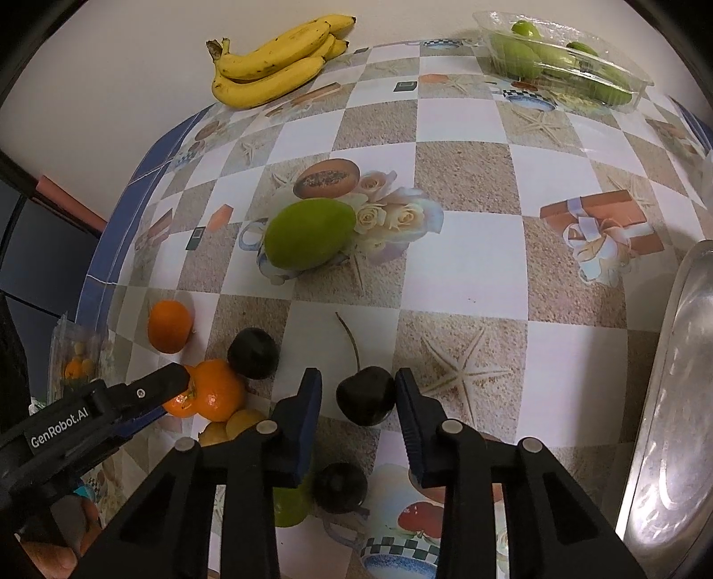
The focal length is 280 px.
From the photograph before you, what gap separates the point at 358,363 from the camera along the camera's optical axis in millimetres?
136

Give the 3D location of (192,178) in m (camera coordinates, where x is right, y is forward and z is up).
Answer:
(-0.197, 0.261, 0.155)

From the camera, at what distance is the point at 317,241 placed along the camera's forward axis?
13.6 centimetres

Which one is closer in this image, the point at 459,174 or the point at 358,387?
the point at 358,387

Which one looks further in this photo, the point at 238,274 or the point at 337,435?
the point at 238,274

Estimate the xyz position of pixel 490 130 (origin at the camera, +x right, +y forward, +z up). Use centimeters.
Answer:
(9.6, 14.7, 12.5)

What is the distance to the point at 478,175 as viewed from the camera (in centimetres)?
14.2

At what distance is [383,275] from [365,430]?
0.081m

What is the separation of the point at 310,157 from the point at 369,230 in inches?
3.70

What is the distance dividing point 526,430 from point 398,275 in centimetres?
10.3

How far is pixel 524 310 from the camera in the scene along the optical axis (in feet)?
0.379

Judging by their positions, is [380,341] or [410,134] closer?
[380,341]

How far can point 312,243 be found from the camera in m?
0.136

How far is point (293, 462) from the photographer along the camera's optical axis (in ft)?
0.216

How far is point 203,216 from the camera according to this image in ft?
0.732

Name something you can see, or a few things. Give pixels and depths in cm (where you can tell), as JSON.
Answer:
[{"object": "plum", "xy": [252, 352], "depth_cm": 13.6}, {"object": "dark cherry", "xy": [366, 401], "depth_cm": 11.2}, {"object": "metal tray", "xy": [669, 401]}]

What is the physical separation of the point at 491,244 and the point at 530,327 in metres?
0.048

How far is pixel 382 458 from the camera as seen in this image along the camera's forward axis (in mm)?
118
